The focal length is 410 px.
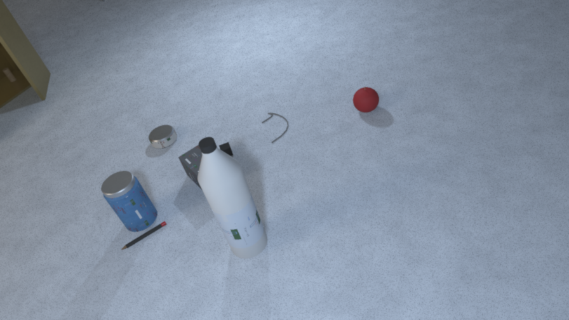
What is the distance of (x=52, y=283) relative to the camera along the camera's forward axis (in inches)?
39.07

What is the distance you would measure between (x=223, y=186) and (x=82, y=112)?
1062 mm

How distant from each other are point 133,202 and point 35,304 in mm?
316

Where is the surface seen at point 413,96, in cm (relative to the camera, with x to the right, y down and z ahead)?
(39.0, -19.3, 124.6)

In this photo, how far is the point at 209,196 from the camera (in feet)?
2.637

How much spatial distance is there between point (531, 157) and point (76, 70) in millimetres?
1823

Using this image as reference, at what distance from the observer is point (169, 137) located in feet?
4.241

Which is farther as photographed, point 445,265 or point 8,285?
point 8,285

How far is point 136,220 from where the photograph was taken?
1027mm

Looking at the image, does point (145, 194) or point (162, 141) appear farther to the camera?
point (162, 141)

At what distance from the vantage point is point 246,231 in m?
0.873

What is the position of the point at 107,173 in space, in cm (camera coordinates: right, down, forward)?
(-54.5, 4.2, 126.8)

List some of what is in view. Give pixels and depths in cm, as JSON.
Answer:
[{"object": "jar", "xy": [129, 200], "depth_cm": 98.7}, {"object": "can", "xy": [162, 136], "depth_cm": 129.2}, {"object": "pencil", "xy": [144, 235], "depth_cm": 103.5}, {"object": "block", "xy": [226, 148], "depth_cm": 119.1}]

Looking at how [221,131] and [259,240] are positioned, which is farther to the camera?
[221,131]

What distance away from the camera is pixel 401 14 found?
1.652 metres

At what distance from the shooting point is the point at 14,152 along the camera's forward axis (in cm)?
146.9

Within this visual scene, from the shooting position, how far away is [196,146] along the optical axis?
1.156 meters

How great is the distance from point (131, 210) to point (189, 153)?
225mm
